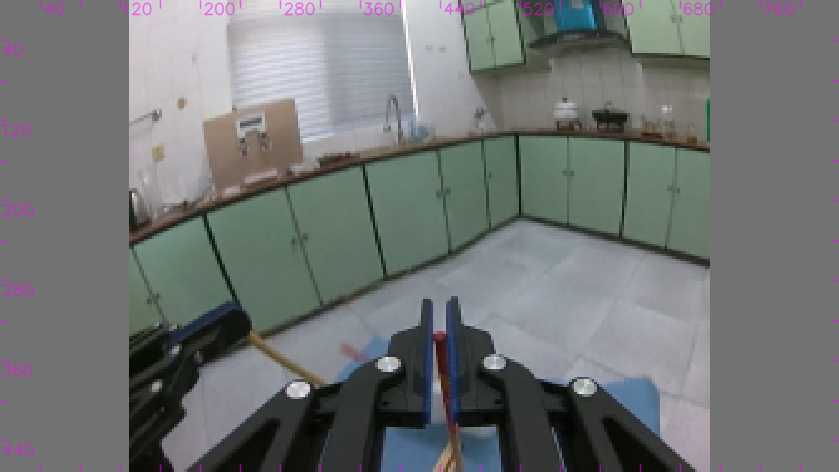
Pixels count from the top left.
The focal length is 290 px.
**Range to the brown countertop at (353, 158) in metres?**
The z-distance from the camera to the brown countertop at (353, 158) is 1.51 meters.

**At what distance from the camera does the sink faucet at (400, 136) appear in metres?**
The sink faucet at (400, 136) appears at a camera distance of 2.00 meters.

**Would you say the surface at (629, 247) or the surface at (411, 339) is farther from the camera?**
When the surface at (629, 247) and the surface at (411, 339) are compared by camera distance, the farther is the surface at (629, 247).

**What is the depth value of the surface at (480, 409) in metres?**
The z-distance from the camera to the surface at (480, 409) is 0.06 meters.

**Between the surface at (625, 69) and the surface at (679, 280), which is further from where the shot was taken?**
Of the surface at (679, 280) and the surface at (625, 69), the one farther from the camera is the surface at (625, 69).

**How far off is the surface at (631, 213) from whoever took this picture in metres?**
The surface at (631, 213) has a depth from the camera of 1.58 meters.

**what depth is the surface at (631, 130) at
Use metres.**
The z-distance from the camera to the surface at (631, 130) is 1.56 meters.

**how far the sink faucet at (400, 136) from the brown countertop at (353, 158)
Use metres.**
The sink faucet at (400, 136) and the brown countertop at (353, 158) are 0.61 meters apart.

